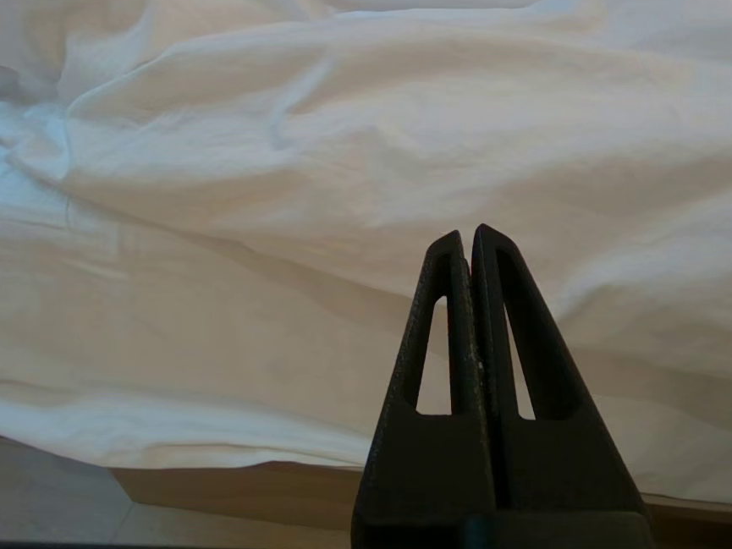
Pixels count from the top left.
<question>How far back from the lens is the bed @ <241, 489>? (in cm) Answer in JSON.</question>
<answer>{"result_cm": 70.5}</answer>
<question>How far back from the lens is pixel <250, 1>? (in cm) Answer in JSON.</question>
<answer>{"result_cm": 42.6}</answer>
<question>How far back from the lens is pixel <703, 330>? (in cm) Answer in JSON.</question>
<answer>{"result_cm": 27.6}</answer>
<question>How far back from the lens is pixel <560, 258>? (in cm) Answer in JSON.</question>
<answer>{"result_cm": 28.7}</answer>
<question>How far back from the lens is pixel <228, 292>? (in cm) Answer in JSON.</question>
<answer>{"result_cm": 42.3}</answer>
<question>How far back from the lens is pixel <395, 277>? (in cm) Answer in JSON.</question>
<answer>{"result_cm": 32.1}</answer>
